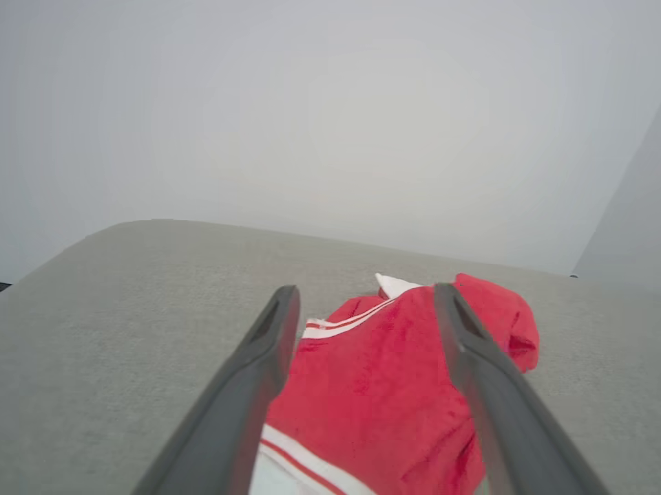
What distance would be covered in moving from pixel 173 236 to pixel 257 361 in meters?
0.447

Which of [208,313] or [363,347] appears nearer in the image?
[363,347]

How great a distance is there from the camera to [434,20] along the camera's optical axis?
0.546m

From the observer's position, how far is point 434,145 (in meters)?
0.634

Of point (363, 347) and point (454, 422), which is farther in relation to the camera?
point (363, 347)

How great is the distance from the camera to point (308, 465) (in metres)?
0.198

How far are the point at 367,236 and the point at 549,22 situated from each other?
50.0 centimetres

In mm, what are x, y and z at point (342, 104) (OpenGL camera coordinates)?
(23, 256, -615)

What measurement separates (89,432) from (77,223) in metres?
0.670

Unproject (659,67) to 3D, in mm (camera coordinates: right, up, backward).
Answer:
(597, 333, -540)

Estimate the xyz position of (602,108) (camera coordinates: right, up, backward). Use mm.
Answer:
(510, 265, -579)

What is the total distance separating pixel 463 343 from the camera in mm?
75

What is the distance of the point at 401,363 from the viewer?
0.238 m

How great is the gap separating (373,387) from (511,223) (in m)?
0.606

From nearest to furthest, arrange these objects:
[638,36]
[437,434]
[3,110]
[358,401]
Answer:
[437,434], [358,401], [638,36], [3,110]

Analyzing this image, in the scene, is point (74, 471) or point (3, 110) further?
point (3, 110)

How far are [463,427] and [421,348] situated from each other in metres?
0.062

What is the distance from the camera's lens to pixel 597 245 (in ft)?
2.452

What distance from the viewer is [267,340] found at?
8.3 cm

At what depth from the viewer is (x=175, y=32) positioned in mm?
585

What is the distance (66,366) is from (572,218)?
0.848 meters

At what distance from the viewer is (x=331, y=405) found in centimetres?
23.0

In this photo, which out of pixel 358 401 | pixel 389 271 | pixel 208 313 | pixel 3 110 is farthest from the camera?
pixel 3 110
